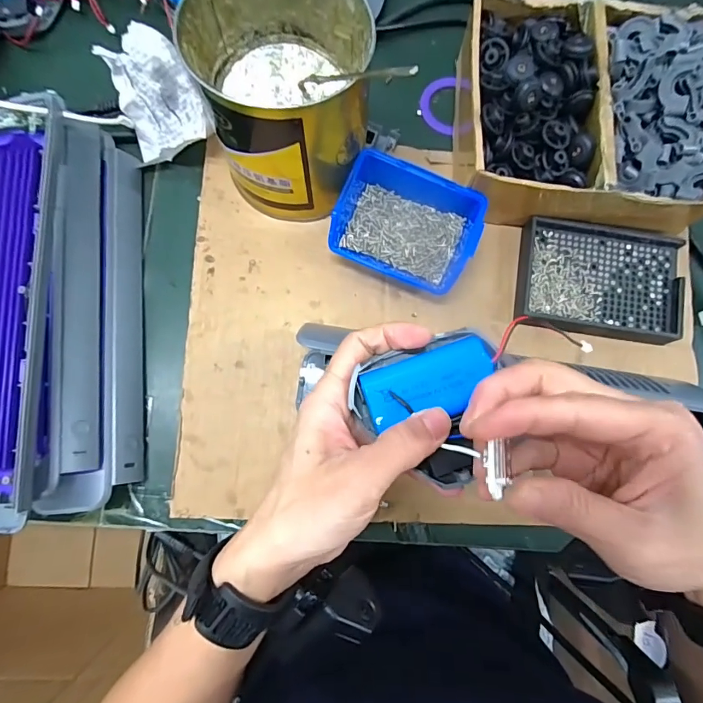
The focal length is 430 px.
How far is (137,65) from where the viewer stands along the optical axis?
13.87 inches

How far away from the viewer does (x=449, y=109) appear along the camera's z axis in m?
0.415

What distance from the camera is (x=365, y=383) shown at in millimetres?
218

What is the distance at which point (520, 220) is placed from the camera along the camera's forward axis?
15.09 inches

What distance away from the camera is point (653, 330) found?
14.02 inches

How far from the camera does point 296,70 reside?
0.351m

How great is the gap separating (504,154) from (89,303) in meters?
0.332

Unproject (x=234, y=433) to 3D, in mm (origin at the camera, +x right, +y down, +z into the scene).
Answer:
(-93, 66, 349)

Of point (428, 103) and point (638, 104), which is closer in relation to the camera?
point (638, 104)

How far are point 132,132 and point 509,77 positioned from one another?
12.23 inches

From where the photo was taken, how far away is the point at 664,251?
369 millimetres

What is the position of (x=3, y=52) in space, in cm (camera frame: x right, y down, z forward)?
(-31.1, -26.7, 41.5)

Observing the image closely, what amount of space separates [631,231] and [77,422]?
463 millimetres

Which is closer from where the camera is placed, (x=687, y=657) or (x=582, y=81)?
(x=687, y=657)

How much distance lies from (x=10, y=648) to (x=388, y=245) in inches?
44.76

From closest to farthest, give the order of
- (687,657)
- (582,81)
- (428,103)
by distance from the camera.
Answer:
(687,657) → (582,81) → (428,103)

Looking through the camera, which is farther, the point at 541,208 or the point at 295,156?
the point at 541,208

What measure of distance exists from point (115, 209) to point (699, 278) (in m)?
0.511

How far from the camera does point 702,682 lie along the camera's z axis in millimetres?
242

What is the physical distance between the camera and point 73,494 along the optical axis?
1.039 ft

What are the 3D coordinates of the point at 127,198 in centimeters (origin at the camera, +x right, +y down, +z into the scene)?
(-18.5, -12.6, 37.5)

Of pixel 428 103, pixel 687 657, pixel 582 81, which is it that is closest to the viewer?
pixel 687 657

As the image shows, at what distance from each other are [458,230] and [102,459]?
326mm
